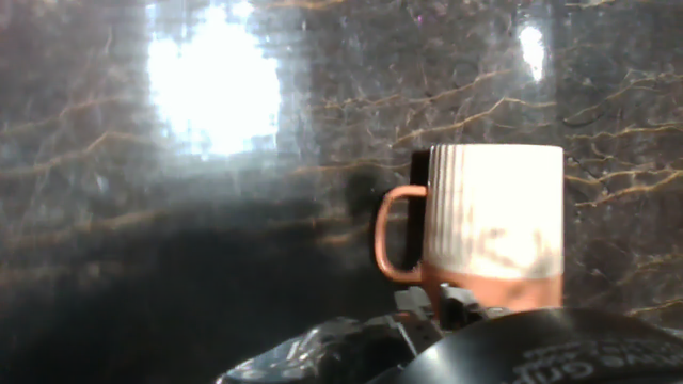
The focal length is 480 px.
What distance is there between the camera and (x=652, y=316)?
0.401 m

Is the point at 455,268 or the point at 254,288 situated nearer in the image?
the point at 455,268

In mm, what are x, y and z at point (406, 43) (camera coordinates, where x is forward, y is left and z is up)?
(320, -38, 101)

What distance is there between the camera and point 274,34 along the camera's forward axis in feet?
0.972

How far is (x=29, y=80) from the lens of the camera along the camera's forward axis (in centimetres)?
26.3

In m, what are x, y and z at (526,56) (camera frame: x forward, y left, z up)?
(0.345, -0.127, 0.099)

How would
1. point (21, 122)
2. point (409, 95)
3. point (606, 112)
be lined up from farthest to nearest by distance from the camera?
1. point (606, 112)
2. point (409, 95)
3. point (21, 122)

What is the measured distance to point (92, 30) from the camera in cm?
26.9

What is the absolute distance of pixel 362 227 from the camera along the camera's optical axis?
1.057ft

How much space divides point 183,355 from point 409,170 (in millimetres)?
186

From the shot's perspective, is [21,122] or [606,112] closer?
[21,122]

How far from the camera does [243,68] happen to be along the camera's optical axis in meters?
0.293

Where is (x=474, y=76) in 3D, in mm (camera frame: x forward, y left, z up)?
(336, -87, 83)

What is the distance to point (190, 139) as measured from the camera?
0.288 metres

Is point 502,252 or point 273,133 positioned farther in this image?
point 273,133

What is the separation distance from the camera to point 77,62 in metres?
0.269

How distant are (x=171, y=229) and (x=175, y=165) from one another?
0.125 feet

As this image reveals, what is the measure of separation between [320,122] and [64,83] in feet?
0.477

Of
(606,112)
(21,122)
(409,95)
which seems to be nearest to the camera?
(21,122)

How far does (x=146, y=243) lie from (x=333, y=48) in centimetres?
16.5

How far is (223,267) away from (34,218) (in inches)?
4.18

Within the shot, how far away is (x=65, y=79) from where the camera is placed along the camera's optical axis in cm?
26.8
